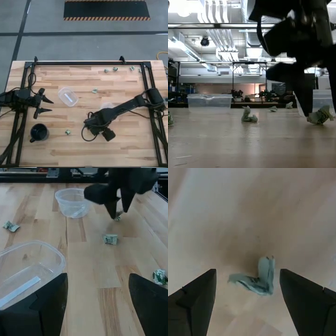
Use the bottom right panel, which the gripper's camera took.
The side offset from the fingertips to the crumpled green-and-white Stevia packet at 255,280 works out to 0.3 cm to the right.
